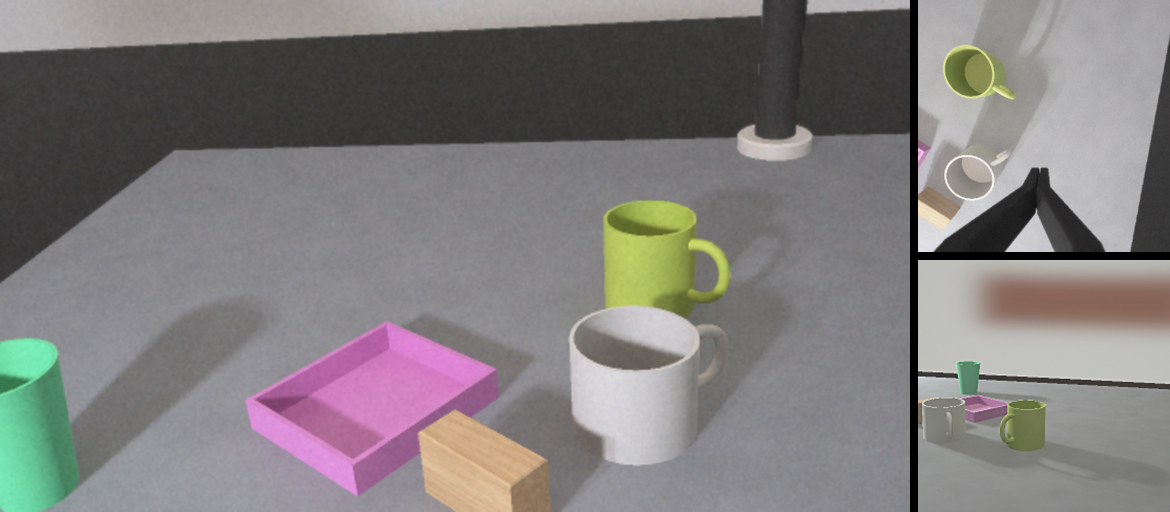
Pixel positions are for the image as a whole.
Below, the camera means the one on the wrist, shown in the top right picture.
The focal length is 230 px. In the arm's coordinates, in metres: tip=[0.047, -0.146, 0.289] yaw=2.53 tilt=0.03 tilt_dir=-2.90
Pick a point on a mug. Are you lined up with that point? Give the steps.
Mug: pixel (975, 73)
Where the gripper would land: (1051, 108)
Error right in the image ≈ -0.147 m
Error up in the image ≈ 0.067 m
Image right, in the arm's axes = (cos(yaw), sin(yaw)) = (cos(2.53), sin(2.53)) = (-0.819, 0.574)
Image up, in the arm's axes = (-sin(yaw), cos(yaw)) = (-0.574, -0.819)
Move = error right * image right + error up * image up = -0.147 * (-0.819, 0.574) + 0.067 * (-0.574, -0.819) = (0.082, -0.139) m
New position = tip + move = (0.047, -0.146) + (0.082, -0.139) = (0.129, -0.285) m
Distance to move = sqrt(0.082^2 + (-0.139)^2) = 0.161 m
Lined up (within 0.02 m)? 0.161 >= 0.02, so no
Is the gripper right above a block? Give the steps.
Block: pixel (934, 207)
Where the gripper would land: (1051, 108)
Error right in the image ≈ -0.241 m
Error up in the image ≈ -0.200 m
Image right, in the arm's axes = (cos(yaw), sin(yaw)) = (cos(2.53), sin(2.53)) = (-0.819, 0.574)
Image up, in the arm's axes = (-sin(yaw), cos(yaw)) = (-0.574, -0.819)
Move = error right * image right + error up * image up = -0.241 * (-0.819, 0.574) + (-0.200) * (-0.574, -0.819) = (0.312, 0.025) m
New position = tip + move = (0.047, -0.146) + (0.312, 0.025) = (0.359, -0.121) m
Distance to move = sqrt(0.312^2 + 0.025^2) = 0.313 m
Lined up (within 0.02 m)? 0.313 >= 0.02, so no
